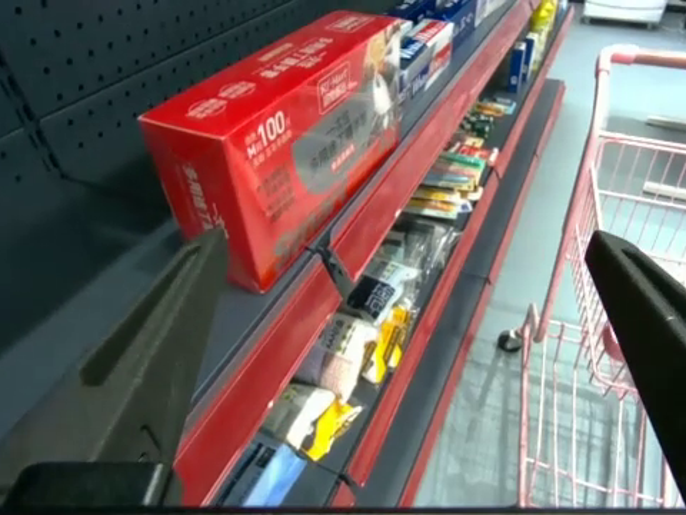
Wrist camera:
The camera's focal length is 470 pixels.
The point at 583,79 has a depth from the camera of 2560mm.
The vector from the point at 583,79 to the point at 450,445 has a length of 2280mm.
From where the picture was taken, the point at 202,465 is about 274mm away.
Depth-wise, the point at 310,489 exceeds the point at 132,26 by 89mm.
